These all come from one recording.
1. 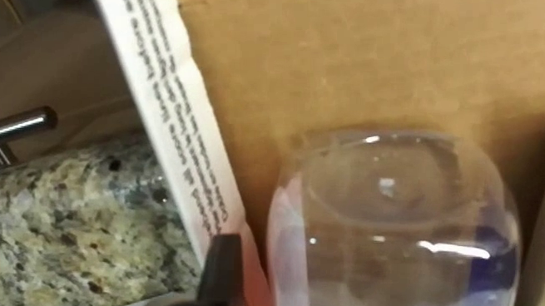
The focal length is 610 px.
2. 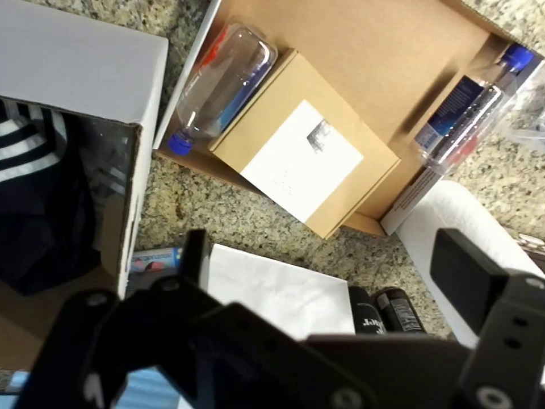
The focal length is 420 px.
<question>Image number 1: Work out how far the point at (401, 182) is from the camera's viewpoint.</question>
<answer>Its depth is about 158 mm.</answer>
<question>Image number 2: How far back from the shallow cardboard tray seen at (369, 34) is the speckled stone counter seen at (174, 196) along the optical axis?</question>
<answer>The speckled stone counter seen at (174, 196) is 103 mm farther back.</answer>
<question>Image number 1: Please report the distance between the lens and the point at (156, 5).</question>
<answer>Somewhere near 161 mm.</answer>
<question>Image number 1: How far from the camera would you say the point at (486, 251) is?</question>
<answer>About 144 mm from the camera.</answer>
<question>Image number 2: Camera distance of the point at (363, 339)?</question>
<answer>Maybe 100 mm.</answer>
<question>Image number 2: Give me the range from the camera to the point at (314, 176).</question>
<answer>About 581 mm from the camera.</answer>
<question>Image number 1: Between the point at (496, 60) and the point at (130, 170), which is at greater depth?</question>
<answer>The point at (130, 170), by depth.</answer>
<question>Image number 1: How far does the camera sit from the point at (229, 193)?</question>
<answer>It's about 189 mm away.</answer>
